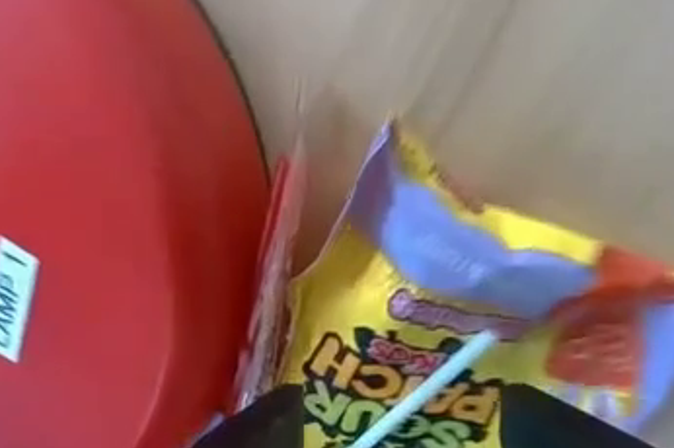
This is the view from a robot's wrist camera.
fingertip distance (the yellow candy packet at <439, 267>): 2.6 centimetres.
